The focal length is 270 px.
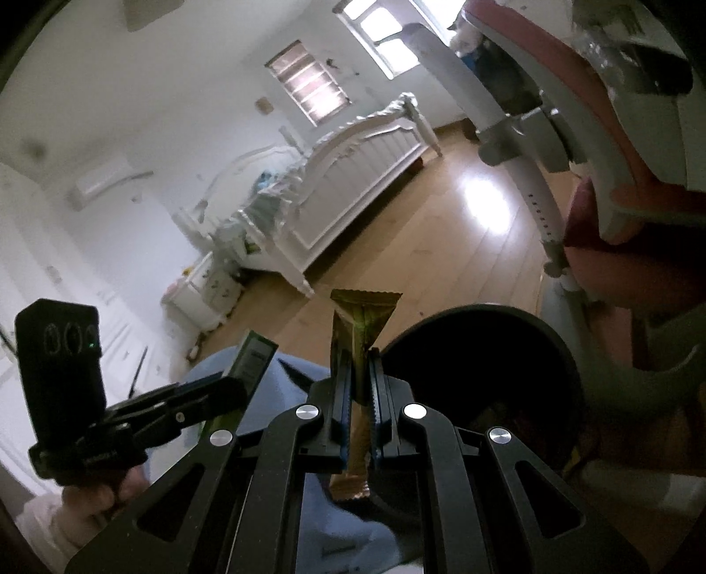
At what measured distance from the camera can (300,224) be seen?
5.362 feet

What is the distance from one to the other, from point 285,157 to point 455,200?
2831 millimetres

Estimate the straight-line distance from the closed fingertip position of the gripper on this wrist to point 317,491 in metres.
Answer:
0.14

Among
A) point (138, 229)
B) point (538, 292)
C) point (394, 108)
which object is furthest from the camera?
point (138, 229)

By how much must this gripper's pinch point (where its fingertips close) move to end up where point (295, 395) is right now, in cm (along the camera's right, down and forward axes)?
(-6.2, 6.8, 13.4)

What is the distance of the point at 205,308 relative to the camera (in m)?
2.42

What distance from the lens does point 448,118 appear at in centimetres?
276.7

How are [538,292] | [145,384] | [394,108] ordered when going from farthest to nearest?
1. [394,108]
2. [145,384]
3. [538,292]

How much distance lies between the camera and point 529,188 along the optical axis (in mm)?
431

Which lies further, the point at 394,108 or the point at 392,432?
the point at 394,108

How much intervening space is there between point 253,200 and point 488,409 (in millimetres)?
1533

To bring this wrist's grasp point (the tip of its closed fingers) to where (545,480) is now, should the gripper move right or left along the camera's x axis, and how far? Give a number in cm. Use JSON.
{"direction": "right", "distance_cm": 5.0}

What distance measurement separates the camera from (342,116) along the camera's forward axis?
3.43m

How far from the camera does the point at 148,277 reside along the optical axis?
7.457 feet

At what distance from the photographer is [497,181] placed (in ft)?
4.50

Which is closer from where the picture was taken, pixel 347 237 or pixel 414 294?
pixel 414 294

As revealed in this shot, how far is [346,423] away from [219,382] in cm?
8.2

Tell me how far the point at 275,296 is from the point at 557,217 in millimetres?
2011

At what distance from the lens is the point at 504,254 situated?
0.97 meters

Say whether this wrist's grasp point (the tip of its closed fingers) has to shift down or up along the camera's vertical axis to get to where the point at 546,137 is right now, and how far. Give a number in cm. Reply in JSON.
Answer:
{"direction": "up", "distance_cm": 24.3}

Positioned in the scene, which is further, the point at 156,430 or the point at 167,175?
the point at 167,175

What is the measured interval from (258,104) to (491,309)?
427.4 centimetres

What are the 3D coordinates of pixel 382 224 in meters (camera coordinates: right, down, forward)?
(0.198, -0.494, 1.872)

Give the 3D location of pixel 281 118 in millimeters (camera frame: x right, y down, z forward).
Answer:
(-1081, -2628, 3349)

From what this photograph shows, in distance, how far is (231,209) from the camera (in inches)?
122.98

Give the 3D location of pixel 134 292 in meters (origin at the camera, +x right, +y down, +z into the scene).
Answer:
(-2.188, -0.026, 2.059)

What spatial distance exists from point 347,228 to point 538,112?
2020mm
